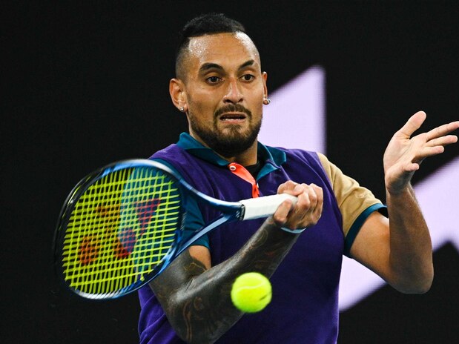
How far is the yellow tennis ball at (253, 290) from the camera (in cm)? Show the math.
Edges: (230, 292), (272, 292)
Physical size ≈ 7.8 cm
Size in pixels = 272 − 230 = 42 px
Focal length ≈ 7400 px
Distance from the camera = focal length × physical size / size in pixels = 7400 × 7.8 / 42 = 1374.3 cm
